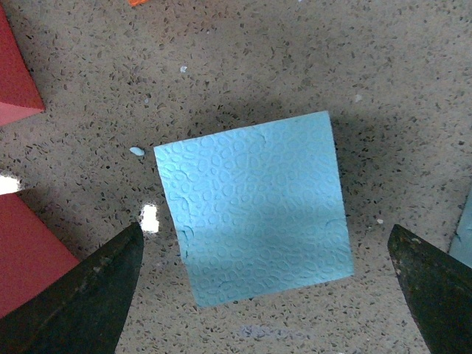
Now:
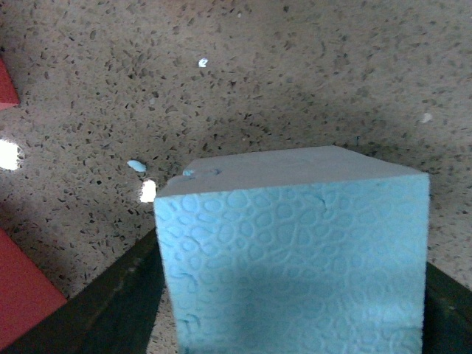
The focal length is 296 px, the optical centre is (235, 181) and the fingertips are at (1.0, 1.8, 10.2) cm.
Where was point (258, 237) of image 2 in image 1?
[224, 165]
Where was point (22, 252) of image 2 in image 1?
[47, 230]
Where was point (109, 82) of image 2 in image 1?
[113, 88]
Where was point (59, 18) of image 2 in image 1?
[74, 44]
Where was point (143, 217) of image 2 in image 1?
[144, 192]
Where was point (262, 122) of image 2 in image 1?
[231, 111]
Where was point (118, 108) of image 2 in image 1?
[120, 108]
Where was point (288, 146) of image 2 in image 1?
[252, 124]
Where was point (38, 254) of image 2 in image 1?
[61, 230]
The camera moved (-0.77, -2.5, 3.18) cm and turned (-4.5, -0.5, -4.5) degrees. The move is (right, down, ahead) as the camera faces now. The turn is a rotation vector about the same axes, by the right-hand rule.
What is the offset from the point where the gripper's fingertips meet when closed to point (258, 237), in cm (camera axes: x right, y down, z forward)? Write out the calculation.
Match in image 1: (224, 165)
Lens distortion: small
Corrected for the turn = (224, 165) rotated by (4.5, 0.5, 4.5) degrees = (229, 141)
Disparity in y = 141 - 237 = -96 px
Pixels from centre = 141 - 181 = -40 px
Depth = (focal length · move down - pixels from centre · move ahead) / disparity = (296 · (-2.5) - (-40) · 3.18) / (-96) = (-740 - (-127.2)) / (-96) = -612.8 / (-96) = 6.4 cm
Right of the camera = (x - centre x) · depth / focal length = (258 - 235) · 6.4 / 296 = 0.5 cm
Down from the camera = (y - centre y) · depth / focal length = (237 - 181) · 6.4 / 296 = 1.2 cm
From the fingertips = (right, down, depth) - fingertips = (0.5, 1.2, 6.4) - (1.0, 1.8, 10.2) = (-0.5, -0.6, -3.8) cm
Would the fingertips close on that exact spot? no
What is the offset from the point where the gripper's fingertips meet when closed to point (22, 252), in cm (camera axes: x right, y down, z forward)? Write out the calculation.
Match in image 1: (47, 230)
Lens distortion: small
Corrected for the turn = (47, 230) rotated by (4.5, 0.5, 4.5) degrees = (50, 192)
Disparity in y = 192 - 252 = -60 px
Pixels from centre = 192 - 181 = 11 px
Depth = (focal length · move down - pixels from centre · move ahead) / disparity = (296 · (-2.5) - 11 · 3.18) / (-60) = (-740 - 34.98) / (-60) = -774.98 / (-60) = 12.9 cm
Right of the camera = (x - centre x) · depth / focal length = (22 - 235) · 12.9 / 296 = -9.3 cm
Down from the camera = (y - centre y) · depth / focal length = (252 - 181) · 12.9 / 296 = 3.1 cm
From the fingertips = (right, down, depth) - fingertips = (-9.3, 3.1, 12.9) - (1.0, 1.8, 10.2) = (-10.3, 1.3, 2.7) cm
Would the fingertips close on that exact spot? no
